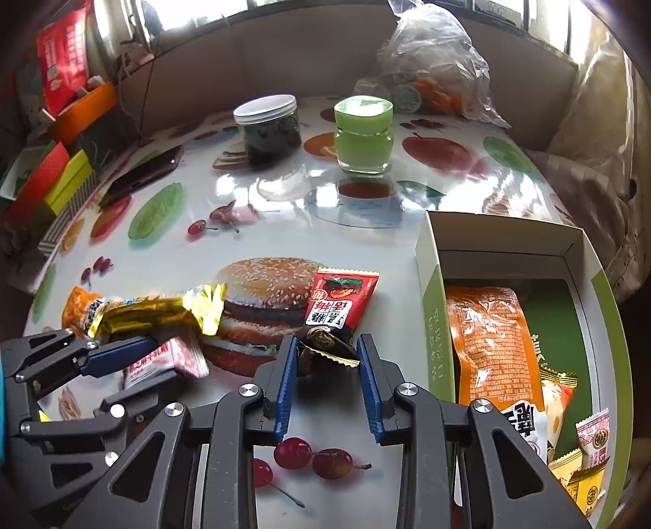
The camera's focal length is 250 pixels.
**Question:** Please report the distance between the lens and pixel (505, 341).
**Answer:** approximately 10 centimeters

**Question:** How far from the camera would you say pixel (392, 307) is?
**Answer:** approximately 14 centimeters

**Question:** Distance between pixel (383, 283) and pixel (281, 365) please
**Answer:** approximately 9 centimeters

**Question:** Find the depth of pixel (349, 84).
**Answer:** approximately 37 centimeters

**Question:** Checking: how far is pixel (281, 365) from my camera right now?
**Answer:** approximately 9 centimeters

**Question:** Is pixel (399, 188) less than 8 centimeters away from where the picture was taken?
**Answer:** no

